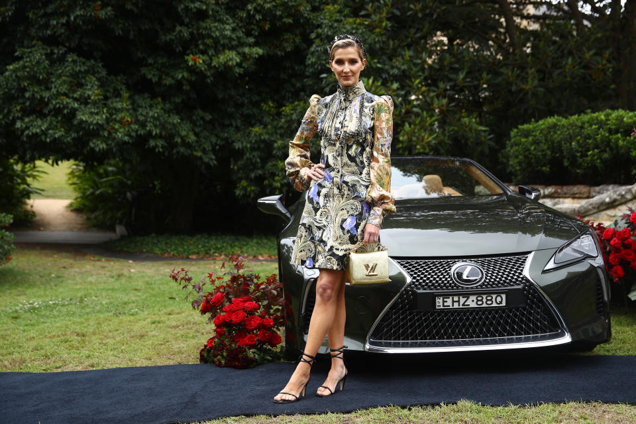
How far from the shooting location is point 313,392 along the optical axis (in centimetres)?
326

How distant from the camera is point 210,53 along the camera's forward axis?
1023 centimetres

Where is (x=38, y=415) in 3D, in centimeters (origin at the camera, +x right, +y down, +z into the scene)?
(-134, 97, 301)

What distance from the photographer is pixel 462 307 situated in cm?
329

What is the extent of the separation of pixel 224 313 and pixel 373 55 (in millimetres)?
7396

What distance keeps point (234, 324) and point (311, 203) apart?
120 cm

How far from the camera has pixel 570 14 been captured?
1095cm

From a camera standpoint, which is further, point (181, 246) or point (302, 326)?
point (181, 246)

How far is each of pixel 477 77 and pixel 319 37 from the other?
2777mm

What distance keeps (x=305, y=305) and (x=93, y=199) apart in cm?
1440

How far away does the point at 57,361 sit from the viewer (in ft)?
13.9

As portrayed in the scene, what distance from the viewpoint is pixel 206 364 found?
3982 mm

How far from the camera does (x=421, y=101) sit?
9891mm

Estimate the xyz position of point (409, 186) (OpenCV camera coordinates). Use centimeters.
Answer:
(69, -19, 471)

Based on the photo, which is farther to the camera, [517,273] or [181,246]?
[181,246]

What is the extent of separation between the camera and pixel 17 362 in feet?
13.8

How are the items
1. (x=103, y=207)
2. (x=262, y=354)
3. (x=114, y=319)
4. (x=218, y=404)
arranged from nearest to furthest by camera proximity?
(x=218, y=404), (x=262, y=354), (x=114, y=319), (x=103, y=207)

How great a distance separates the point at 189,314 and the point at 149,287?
1.73 m

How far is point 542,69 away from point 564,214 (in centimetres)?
700

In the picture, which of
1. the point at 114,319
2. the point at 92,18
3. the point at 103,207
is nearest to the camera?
the point at 114,319

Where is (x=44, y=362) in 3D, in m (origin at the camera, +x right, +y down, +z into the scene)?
(-1.85, 1.01, 4.23)

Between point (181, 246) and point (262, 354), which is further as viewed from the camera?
point (181, 246)

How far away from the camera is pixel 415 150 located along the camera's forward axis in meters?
9.47
